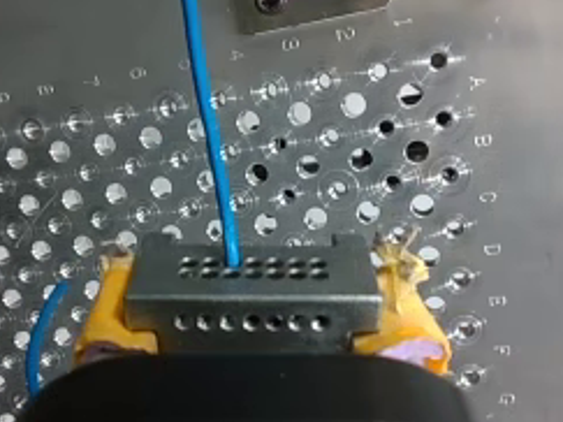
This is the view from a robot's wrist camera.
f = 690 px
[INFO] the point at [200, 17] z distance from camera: 10.2 inches.
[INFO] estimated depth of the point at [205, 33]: 10.2 inches.
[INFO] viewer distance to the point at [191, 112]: 10.6 inches.
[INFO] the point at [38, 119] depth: 11.1 inches.
